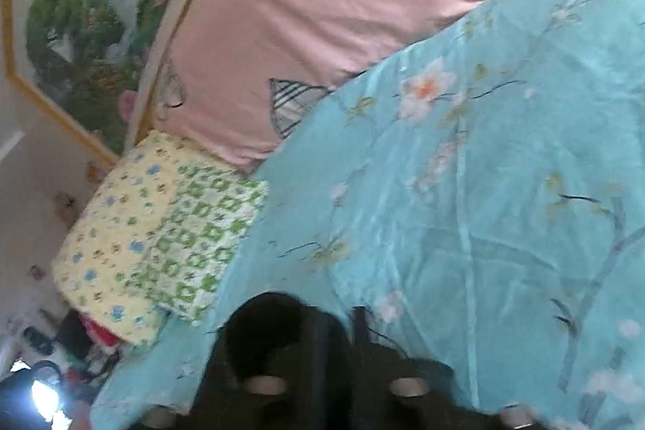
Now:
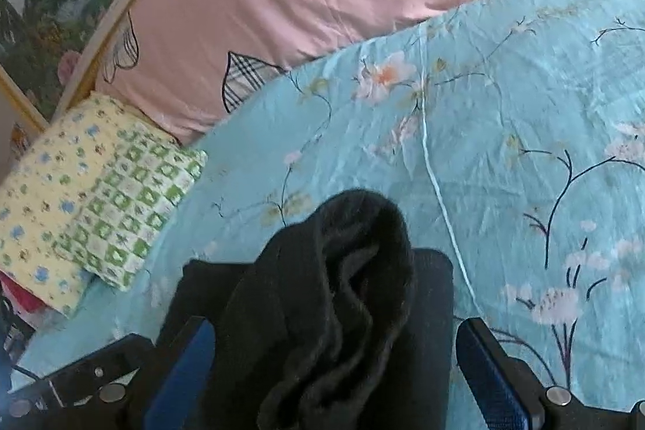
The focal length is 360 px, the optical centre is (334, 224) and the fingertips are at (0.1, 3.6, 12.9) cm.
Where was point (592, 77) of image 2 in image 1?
out of view
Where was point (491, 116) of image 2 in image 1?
[530, 141]
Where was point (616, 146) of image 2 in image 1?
out of view
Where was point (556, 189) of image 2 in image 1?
[598, 264]
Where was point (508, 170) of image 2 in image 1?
[544, 225]
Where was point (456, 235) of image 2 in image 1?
[477, 316]
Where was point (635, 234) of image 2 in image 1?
out of view
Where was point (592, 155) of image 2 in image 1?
out of view
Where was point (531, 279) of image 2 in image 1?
[541, 401]
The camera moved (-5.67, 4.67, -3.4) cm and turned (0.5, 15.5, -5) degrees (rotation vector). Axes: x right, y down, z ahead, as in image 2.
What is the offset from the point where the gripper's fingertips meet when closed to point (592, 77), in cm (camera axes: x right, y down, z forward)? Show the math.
Match in image 1: out of view, so can't triangulate
Depth ≈ 21.1 cm
Right of the camera ≈ 20.4 cm
Down from the camera ≈ -11.6 cm
From the fingertips = (right, down, depth) − fingertips = (20.4, -11.6, 21.1) − (0.1, 3.6, 12.9) = (20.3, -15.2, 8.2) cm
Would the fingertips close on that exact spot? no
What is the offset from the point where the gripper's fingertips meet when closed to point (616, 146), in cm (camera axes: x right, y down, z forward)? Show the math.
Match in image 1: out of view, so can't triangulate
Depth ≈ 16.6 cm
Right of the camera ≈ 17.4 cm
Down from the camera ≈ -4.8 cm
From the fingertips = (right, down, depth) − fingertips = (17.4, -4.8, 16.6) − (0.1, 3.6, 12.9) = (17.3, -8.4, 3.7) cm
Would the fingertips close on that exact spot? no
